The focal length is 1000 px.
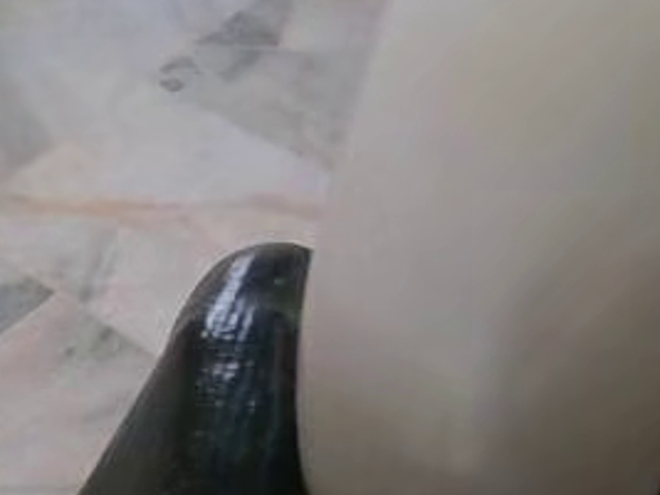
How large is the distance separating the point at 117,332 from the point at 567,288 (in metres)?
0.933

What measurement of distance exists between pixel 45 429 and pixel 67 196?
30.0 centimetres

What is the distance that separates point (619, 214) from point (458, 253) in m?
0.012

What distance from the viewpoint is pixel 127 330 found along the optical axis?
3.201 feet

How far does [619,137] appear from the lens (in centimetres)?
6.8

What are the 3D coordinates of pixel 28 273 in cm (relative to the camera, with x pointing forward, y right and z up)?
(102.6, -31.2, -2.8)

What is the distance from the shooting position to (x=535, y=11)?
0.068m

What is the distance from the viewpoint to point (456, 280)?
73 millimetres

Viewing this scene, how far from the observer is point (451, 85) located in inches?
2.87

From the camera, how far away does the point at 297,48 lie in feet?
4.205

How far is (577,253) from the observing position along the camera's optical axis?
7.1 centimetres

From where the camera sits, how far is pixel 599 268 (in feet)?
0.234

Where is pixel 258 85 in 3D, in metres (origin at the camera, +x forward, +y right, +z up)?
(1.229, -0.088, 0.196)

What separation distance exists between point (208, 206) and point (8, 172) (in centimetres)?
23.9

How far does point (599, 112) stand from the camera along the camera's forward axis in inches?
2.67

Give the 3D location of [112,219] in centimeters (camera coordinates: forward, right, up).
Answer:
(107.8, -23.5, 3.0)
